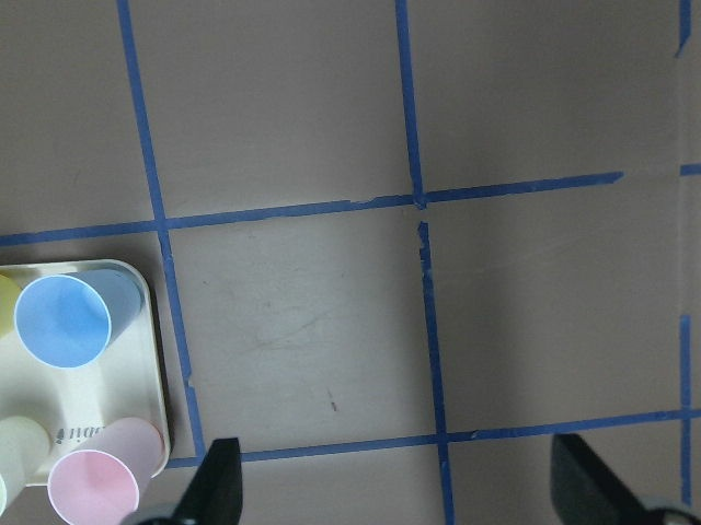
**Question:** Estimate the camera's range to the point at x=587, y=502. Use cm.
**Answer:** 12.2 centimeters

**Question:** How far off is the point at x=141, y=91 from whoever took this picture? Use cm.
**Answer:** 45.2 centimeters

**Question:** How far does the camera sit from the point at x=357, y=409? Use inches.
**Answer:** 19.7 inches

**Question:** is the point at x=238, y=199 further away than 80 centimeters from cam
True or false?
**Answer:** False

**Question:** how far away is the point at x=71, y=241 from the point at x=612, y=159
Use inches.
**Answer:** 19.9 inches

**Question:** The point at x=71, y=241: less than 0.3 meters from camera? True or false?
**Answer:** False

